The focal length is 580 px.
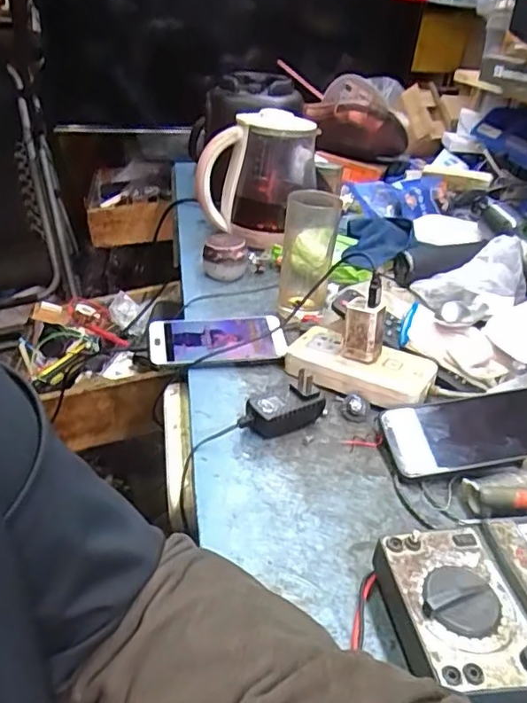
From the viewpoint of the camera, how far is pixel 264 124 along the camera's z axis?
0.888 meters

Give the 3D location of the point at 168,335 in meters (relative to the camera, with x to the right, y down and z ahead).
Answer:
(-0.108, -0.018, 0.656)

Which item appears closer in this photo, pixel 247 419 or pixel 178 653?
pixel 178 653

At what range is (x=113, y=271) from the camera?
2036 millimetres

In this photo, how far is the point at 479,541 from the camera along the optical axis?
40.3cm

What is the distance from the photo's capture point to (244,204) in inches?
37.37

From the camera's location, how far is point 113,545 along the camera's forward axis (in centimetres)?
29.2

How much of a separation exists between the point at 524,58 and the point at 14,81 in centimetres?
162.9

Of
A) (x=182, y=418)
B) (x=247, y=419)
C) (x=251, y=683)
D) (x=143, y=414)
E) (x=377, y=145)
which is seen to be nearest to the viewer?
(x=251, y=683)

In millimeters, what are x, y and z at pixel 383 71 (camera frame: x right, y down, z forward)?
(319, -742, 1542)

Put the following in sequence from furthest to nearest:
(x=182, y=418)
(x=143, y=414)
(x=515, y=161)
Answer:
1. (x=515, y=161)
2. (x=143, y=414)
3. (x=182, y=418)

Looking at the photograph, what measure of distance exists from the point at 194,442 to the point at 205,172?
523 millimetres

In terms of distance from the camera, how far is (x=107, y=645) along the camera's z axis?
28.7cm

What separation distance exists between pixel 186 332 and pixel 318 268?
247 mm

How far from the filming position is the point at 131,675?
28.1cm

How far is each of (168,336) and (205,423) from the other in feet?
0.465

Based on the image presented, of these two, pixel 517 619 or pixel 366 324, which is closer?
pixel 517 619

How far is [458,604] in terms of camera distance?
1.162 feet

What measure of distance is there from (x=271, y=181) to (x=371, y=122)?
0.338m

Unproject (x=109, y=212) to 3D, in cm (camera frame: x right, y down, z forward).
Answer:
(-38.2, -34.5, 143.0)

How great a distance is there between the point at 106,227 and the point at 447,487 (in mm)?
1153

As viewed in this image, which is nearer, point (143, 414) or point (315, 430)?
point (315, 430)

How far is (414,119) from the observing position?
133.2cm
